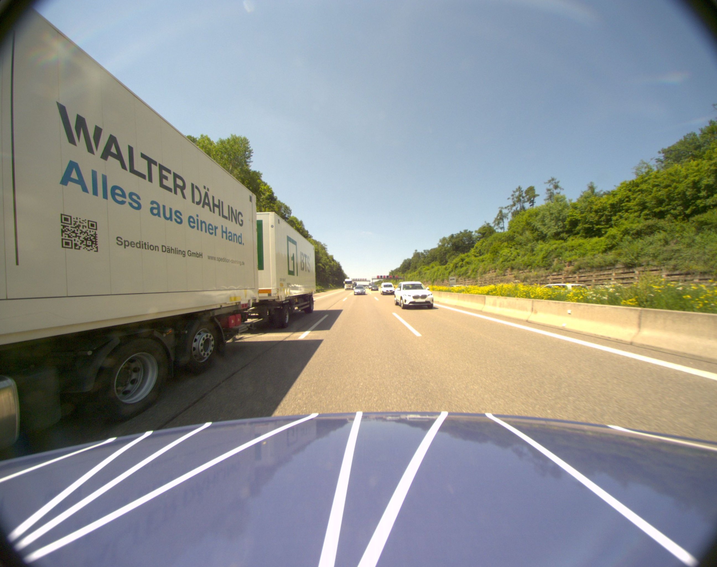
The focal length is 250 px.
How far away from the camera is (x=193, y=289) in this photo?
4180 millimetres

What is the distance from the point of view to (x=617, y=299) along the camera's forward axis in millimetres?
6607

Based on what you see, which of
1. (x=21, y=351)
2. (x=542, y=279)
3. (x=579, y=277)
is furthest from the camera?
(x=542, y=279)

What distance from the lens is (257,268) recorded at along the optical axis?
680 centimetres

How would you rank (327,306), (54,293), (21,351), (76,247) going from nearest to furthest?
1. (21,351)
2. (54,293)
3. (76,247)
4. (327,306)

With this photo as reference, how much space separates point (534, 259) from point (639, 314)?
4464 cm

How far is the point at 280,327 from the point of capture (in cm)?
915

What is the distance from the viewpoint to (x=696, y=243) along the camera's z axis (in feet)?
74.0

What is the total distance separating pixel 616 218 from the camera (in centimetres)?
3409

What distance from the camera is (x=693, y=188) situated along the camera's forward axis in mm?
26248

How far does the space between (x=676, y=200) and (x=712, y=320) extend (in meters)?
39.7

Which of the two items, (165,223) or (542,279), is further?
(542,279)

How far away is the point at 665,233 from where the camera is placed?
83.5 ft

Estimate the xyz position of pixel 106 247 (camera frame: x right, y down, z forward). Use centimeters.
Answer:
(-278, -42, 276)

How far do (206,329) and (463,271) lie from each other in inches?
2976

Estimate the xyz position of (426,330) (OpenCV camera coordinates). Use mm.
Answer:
(2310, 1529, 8795)

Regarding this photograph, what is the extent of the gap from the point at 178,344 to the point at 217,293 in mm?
1151

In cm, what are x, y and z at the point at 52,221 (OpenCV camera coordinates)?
(-282, -59, 231)

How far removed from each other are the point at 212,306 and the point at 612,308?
31.7 ft

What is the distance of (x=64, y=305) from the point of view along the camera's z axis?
2.36 m

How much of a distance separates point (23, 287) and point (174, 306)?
5.57ft

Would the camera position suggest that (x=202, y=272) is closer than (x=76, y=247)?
No

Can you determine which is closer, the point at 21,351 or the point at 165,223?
the point at 21,351
